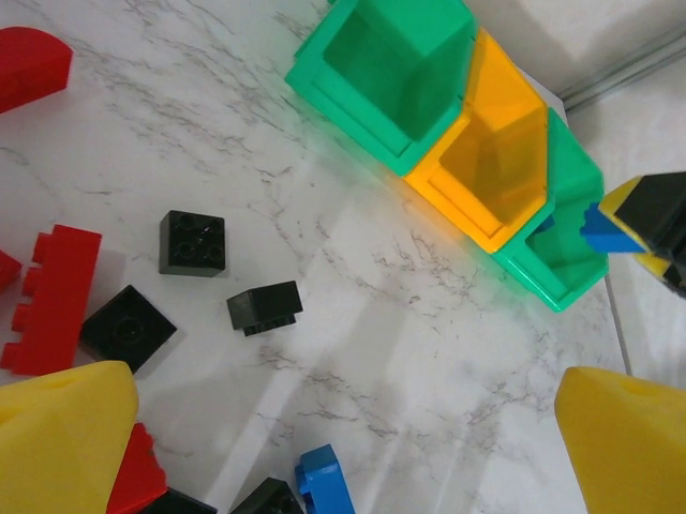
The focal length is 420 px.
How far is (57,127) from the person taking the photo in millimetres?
220

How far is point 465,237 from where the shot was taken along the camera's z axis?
0.42 meters

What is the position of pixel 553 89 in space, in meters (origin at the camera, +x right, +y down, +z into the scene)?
(0.374, -0.293, 0.734)

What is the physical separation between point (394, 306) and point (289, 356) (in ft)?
0.34

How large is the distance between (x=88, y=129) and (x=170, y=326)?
0.397 ft

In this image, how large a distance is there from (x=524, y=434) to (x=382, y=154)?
0.29 meters

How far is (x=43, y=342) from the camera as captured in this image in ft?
0.55

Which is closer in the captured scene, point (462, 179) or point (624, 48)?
point (462, 179)

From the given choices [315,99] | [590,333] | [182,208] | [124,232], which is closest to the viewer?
[124,232]

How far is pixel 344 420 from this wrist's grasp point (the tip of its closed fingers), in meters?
0.20

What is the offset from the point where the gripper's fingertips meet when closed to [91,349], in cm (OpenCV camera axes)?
(-11.4, 1.3, 9.3)

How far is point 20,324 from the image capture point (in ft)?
0.56

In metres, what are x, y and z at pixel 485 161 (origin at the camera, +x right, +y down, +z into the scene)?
(0.160, -0.105, 0.467)

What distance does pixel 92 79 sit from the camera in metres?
0.24

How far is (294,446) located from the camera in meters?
0.25

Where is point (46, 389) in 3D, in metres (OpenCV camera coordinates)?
(-0.053, 0.024, 0.075)

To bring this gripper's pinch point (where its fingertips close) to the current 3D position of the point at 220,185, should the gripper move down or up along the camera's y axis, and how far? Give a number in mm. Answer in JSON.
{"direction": "up", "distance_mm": 75}

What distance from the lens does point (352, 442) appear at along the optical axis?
27.8cm

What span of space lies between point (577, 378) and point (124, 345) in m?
0.18

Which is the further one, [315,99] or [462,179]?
[462,179]

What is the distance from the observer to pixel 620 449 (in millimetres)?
79

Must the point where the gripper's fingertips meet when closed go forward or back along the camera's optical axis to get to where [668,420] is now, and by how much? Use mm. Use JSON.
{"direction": "back", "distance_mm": 25}

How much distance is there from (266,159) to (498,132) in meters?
0.30

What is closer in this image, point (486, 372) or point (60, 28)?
point (60, 28)

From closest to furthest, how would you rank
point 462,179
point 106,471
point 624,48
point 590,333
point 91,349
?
point 106,471 → point 91,349 → point 462,179 → point 590,333 → point 624,48

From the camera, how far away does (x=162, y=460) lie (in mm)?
208

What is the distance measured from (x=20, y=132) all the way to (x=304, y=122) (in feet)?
0.61
